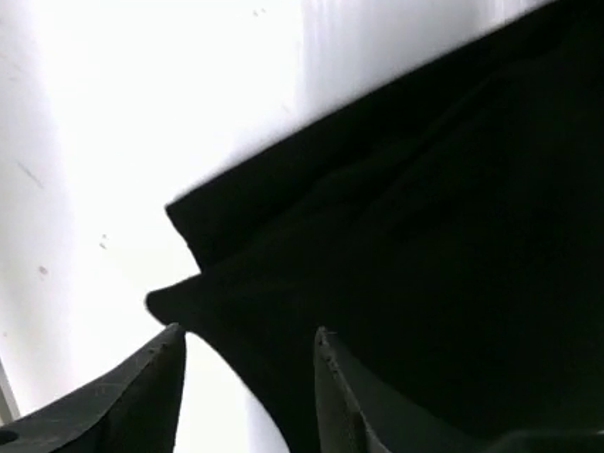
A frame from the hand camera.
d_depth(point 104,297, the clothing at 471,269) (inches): 1.8
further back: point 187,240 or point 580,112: point 187,240
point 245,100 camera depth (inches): 8.6
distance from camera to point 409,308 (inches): 9.1
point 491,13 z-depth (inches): 7.6
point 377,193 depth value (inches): 8.6
